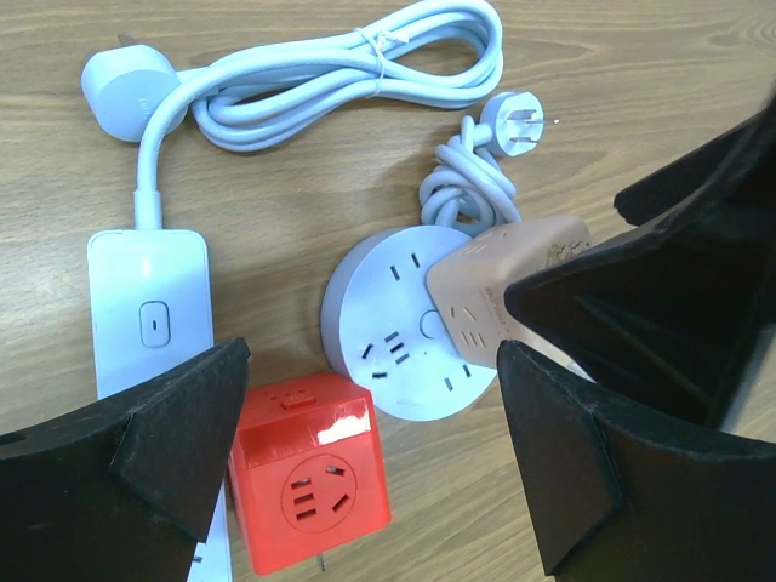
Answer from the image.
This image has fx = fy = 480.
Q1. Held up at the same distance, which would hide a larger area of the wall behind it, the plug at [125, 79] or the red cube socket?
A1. the red cube socket

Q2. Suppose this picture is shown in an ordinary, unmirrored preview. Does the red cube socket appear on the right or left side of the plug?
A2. right

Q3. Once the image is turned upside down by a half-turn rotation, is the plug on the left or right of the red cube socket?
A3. right

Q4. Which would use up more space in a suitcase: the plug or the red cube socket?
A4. the red cube socket

